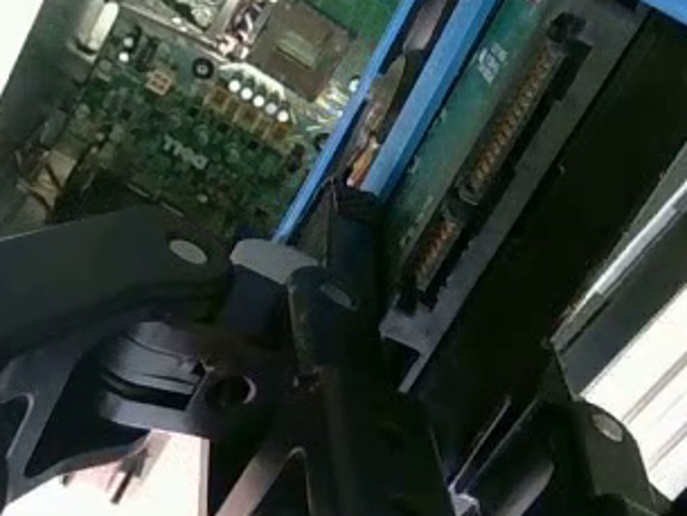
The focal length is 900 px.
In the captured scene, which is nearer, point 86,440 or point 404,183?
point 86,440

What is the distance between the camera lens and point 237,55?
47.0 cm

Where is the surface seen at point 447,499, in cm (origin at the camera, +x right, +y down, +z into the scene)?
(1.0, 2.3, 8.5)

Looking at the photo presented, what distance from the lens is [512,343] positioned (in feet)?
0.420

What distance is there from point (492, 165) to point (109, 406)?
0.059 metres

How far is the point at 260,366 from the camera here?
0.117 m

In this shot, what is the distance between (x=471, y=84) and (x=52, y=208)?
1.083 feet

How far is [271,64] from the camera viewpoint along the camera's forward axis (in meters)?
0.470

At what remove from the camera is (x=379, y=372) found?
107mm

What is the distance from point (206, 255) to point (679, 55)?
6.5 cm

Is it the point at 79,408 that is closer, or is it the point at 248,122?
the point at 79,408

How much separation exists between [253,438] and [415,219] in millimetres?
42

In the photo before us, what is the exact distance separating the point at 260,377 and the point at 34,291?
0.111 ft

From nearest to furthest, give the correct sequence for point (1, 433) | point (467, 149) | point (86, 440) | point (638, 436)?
point (1, 433)
point (86, 440)
point (467, 149)
point (638, 436)

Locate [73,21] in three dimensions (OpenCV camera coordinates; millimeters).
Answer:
(-120, -105, 410)

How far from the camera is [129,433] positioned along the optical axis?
0.361ft

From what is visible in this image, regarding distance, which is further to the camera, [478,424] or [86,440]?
[478,424]

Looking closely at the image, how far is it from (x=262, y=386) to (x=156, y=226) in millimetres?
25

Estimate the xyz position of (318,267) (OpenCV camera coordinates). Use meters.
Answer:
(-0.003, 0.001, 0.128)

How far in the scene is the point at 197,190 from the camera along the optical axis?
0.507 meters

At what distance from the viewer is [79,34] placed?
18.02 inches

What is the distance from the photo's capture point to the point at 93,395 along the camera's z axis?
0.356 ft

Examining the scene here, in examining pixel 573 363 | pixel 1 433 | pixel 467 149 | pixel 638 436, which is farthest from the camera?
pixel 638 436
